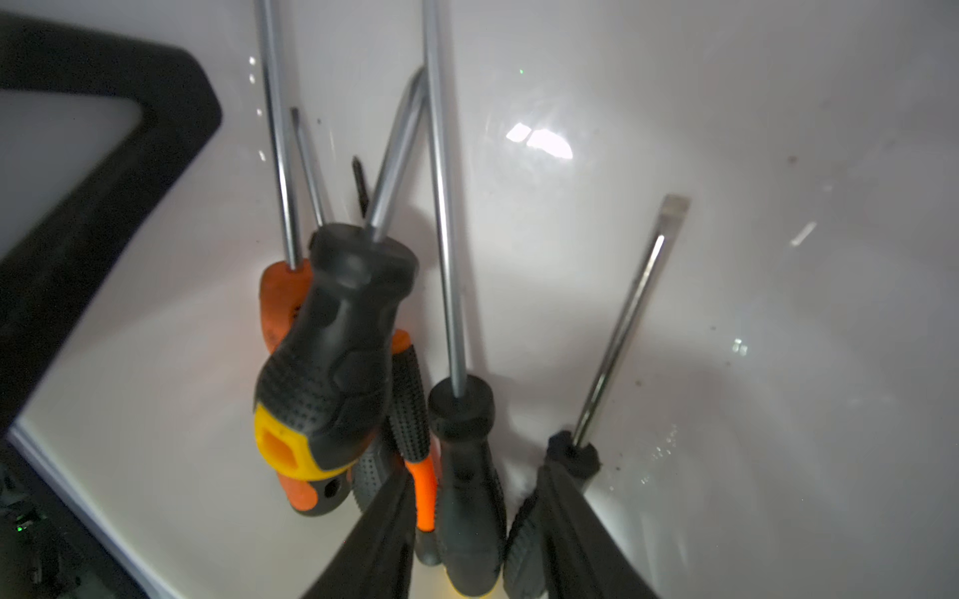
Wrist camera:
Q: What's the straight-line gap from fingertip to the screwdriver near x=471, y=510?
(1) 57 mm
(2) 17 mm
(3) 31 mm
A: (2)
